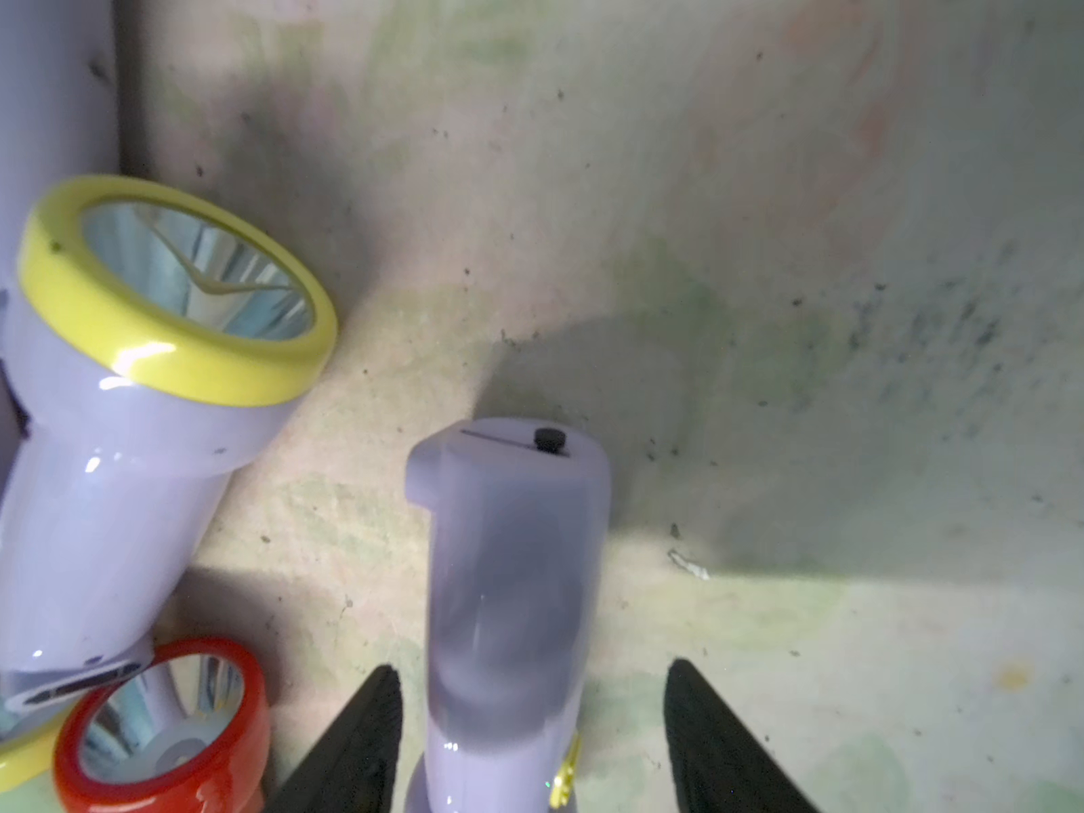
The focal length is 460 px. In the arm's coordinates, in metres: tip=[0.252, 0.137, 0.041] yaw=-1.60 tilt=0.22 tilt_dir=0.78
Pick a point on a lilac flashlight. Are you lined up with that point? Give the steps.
Lilac flashlight: pixel (512, 585)
Spot straight below the gripper: (523, 682)
Gap right in the image: about -0.001 m
Gap up in the image: about 0.027 m
Image right, in the arm's axes = (cos(yaw), sin(yaw)) = (cos(-1.60), sin(-1.60)) = (-0.029, -1.000)
Image up, in the arm's axes = (-sin(yaw), cos(yaw)) = (1.000, -0.029)
Move = gap right * image right + gap up * image up = -0.001 * (-0.029, -1.000) + 0.027 * (1.000, -0.029) = (0.027, 0.000) m
Target = tip + move = (0.252, 0.137) + (0.027, 0.000) = (0.279, 0.137) m
Distance to move = sqrt(0.027^2 + 0.000^2) = 0.027 m
Lined up (within 0.02 m)? 0.027 >= 0.02, so no
